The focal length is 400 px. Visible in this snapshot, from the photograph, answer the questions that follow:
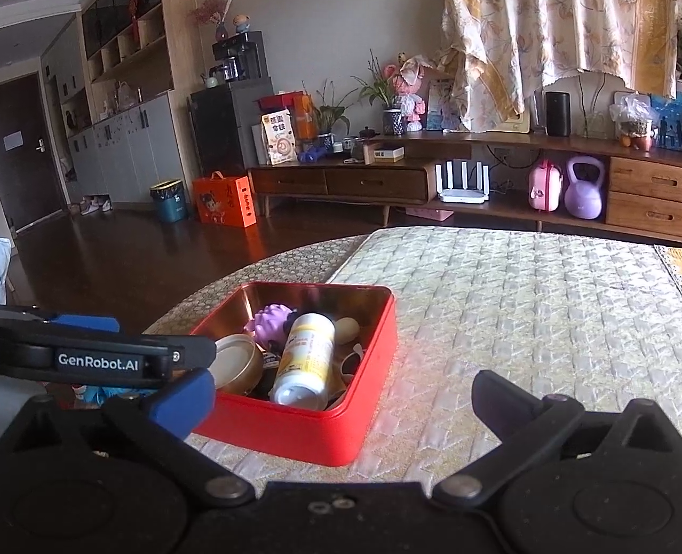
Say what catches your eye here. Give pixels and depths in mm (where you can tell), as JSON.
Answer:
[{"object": "quilted cover", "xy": [540, 316], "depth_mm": 418}, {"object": "red square tin", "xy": [370, 338]}, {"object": "white lid", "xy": [236, 355], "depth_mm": 373}, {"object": "purple ridged toy", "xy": [272, 324], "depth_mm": 395}]

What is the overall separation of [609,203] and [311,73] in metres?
1.792

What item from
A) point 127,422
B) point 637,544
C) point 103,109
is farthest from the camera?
point 103,109

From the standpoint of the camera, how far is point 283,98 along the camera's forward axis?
2249 mm

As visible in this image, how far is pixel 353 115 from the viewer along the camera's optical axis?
2181mm

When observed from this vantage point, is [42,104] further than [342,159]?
Yes

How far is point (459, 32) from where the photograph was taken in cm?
148.5

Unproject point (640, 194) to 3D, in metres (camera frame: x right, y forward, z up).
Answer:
(1.199, 1.242, 0.335)

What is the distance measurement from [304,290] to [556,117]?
5.500 feet

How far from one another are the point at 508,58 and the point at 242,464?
1838 mm

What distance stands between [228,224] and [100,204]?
2402mm

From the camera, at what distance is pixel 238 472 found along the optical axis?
28.8cm

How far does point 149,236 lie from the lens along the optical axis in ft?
8.551

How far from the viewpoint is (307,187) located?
2.176 m

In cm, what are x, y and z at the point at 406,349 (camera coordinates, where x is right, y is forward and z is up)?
(6.9, 40.8, -7.6)

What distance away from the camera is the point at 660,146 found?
1288mm

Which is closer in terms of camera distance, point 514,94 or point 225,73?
point 514,94

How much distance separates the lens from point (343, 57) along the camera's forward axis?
2031mm
